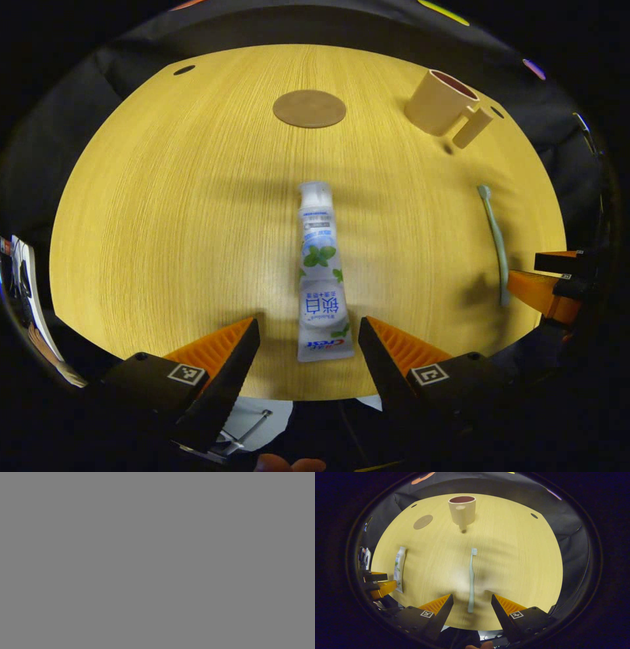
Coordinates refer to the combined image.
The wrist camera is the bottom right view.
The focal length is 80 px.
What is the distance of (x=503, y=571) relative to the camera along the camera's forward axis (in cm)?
20.0

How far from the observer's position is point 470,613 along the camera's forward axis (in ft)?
0.535

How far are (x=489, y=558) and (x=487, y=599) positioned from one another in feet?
0.412

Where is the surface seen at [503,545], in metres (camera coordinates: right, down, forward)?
(0.093, -0.061, 0.224)

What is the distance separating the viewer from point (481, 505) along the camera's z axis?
0.937 feet

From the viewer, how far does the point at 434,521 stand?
0.807ft

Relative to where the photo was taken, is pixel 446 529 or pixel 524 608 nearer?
pixel 524 608

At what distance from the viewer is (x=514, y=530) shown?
0.245m

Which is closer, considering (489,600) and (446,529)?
(489,600)

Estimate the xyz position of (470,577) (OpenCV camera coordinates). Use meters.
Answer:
(-0.006, 0.042, 0.189)

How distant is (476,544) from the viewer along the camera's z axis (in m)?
0.221

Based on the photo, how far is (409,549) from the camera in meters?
0.211

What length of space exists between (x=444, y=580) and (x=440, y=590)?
3.0 centimetres

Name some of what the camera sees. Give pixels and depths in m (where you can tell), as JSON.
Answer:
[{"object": "beige cup", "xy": [462, 511], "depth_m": 0.144}, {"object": "toothpaste tube", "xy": [399, 568]}, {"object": "pale green toothbrush", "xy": [471, 580], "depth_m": 0.184}]

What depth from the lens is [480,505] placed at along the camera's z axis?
0.283 metres

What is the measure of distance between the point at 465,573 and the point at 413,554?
18.9 centimetres

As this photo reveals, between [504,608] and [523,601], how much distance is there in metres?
0.146

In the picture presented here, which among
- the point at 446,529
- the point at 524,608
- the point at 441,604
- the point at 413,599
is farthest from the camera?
the point at 446,529
